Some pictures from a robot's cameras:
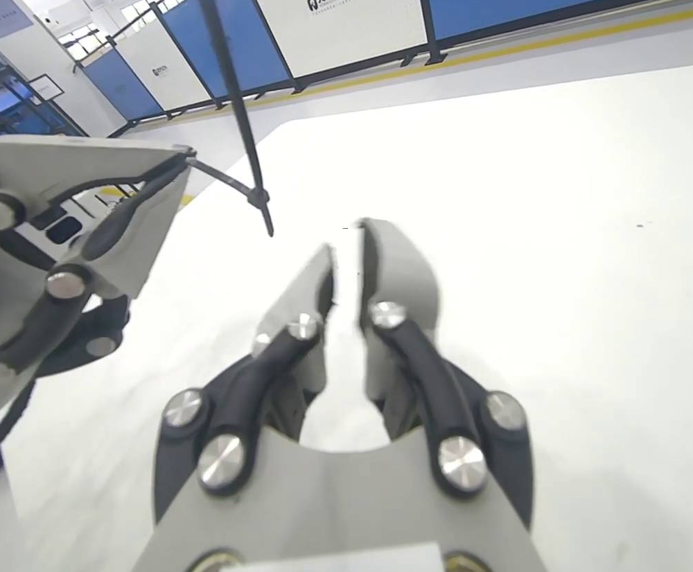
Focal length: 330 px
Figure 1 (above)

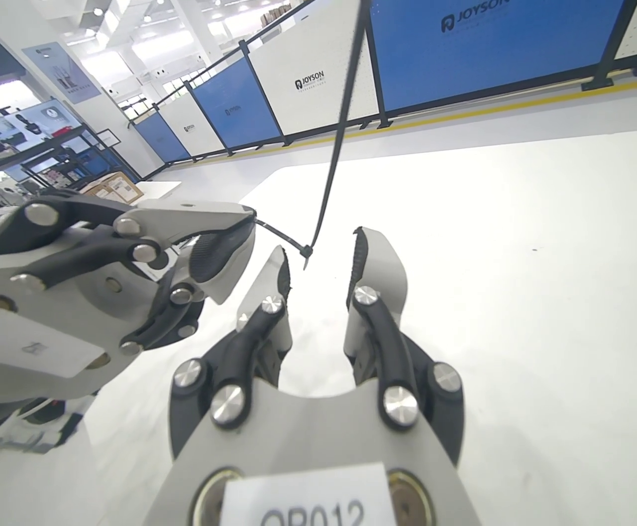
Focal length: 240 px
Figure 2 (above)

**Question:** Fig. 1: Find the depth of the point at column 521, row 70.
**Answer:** Approximately 1.49 m.

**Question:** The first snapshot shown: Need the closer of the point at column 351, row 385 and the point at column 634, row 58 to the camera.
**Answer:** The point at column 351, row 385.

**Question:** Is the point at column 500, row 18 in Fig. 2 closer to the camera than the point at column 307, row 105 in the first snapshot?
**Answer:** Yes.

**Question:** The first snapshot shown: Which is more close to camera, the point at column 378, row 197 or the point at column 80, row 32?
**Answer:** The point at column 378, row 197.

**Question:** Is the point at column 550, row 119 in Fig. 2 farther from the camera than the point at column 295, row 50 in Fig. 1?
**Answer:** No.

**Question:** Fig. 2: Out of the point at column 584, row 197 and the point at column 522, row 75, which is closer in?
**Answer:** The point at column 584, row 197.

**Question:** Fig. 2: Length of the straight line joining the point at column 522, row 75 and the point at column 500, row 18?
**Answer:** Approximately 0.40 m.

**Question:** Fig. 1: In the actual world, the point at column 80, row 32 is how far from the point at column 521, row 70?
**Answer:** Approximately 5.46 m.

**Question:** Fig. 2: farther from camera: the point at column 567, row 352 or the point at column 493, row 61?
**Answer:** The point at column 493, row 61.

